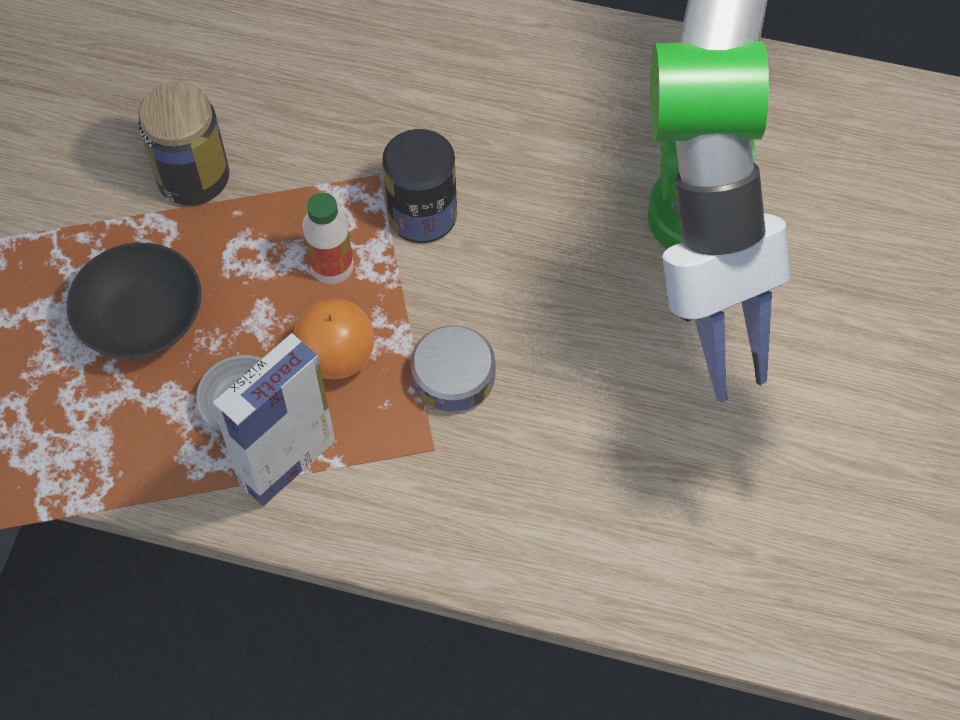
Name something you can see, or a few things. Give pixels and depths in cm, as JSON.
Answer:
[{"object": "can", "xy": [420, 185], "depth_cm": 167.2}, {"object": "box", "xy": [275, 419], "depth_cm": 151.6}]

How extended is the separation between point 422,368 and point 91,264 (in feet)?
1.20

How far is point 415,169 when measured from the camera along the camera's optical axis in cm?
167.9

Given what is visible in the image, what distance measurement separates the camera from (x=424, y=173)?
5.500 ft

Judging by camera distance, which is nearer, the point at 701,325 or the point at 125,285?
the point at 701,325

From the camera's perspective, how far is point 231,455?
5.142ft

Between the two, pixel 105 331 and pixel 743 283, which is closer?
pixel 743 283

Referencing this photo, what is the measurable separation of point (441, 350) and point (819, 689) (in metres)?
0.49

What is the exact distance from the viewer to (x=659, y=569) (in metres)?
1.59

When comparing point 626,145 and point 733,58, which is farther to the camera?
point 626,145

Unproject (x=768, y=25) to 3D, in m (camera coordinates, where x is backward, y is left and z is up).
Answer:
(-3.099, -0.538, 0.624)

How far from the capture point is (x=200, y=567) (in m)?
2.60

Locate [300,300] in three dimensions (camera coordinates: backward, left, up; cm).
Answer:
(-173.3, 18.7, 6.2)

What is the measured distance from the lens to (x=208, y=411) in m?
1.66

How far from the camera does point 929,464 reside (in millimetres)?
1636

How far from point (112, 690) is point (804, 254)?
131.7 cm

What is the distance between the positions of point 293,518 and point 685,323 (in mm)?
449

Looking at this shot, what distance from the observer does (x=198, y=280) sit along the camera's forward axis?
67.06 inches
